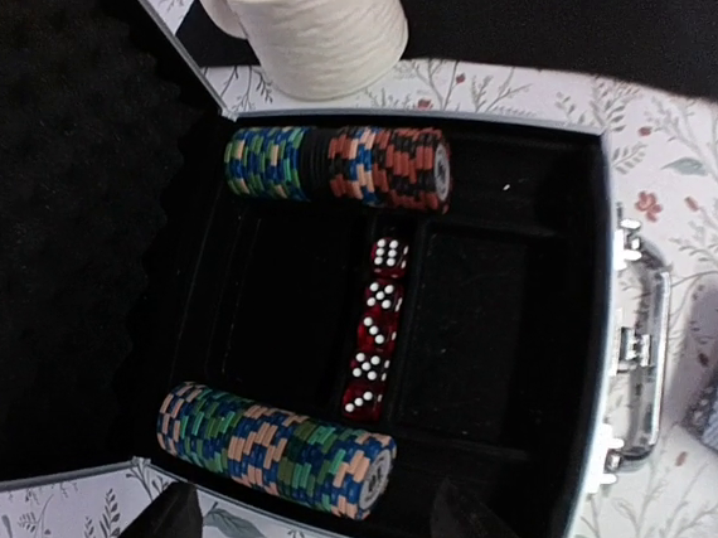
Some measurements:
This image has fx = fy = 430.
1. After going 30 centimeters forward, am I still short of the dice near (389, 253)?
No.
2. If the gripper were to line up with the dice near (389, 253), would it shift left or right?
Right.
